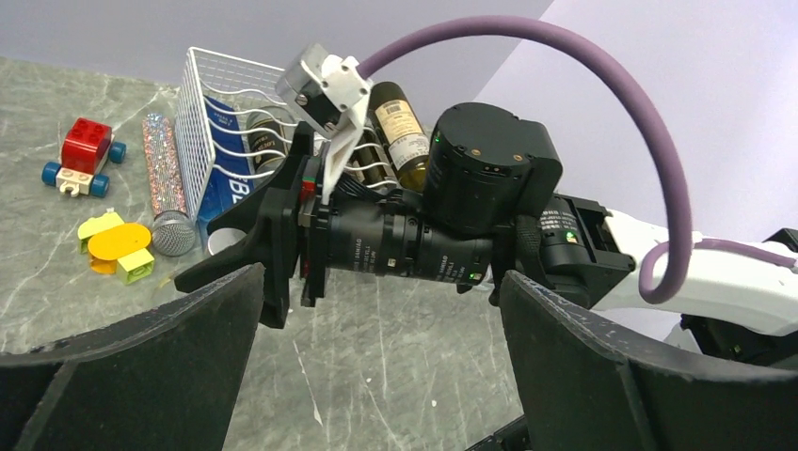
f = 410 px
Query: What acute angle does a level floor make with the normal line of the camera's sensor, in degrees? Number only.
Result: 39
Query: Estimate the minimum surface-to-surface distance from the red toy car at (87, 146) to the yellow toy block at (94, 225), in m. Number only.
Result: 0.041
